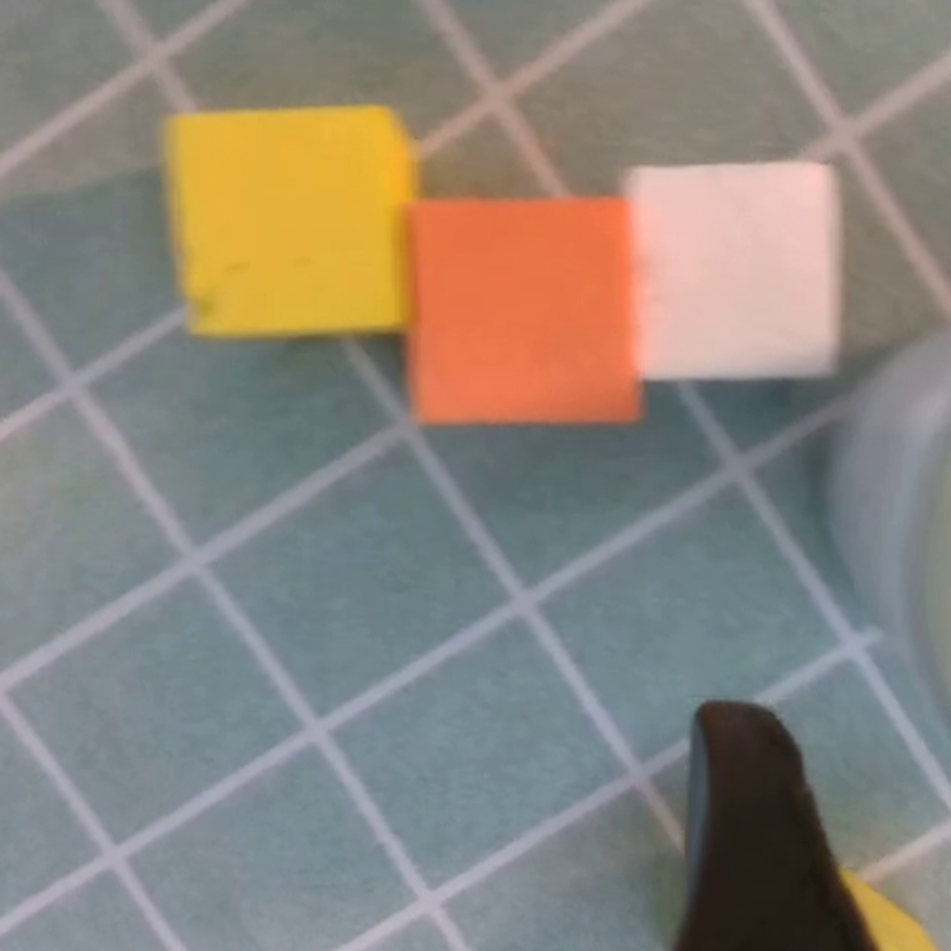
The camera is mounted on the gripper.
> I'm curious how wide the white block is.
approximately 3.2cm
